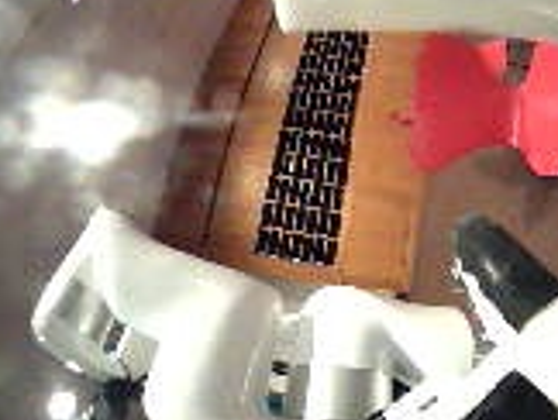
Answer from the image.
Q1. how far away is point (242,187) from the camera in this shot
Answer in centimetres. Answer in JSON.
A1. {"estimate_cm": 318.7}

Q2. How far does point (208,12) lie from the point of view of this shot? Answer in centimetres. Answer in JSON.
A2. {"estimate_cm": 308.2}

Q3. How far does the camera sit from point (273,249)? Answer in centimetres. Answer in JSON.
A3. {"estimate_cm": 309.4}

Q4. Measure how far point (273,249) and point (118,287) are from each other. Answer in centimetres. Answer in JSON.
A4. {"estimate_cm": 290.9}

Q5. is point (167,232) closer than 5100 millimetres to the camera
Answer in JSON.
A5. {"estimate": true}

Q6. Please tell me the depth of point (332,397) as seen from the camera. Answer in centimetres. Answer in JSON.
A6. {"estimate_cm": 17.2}

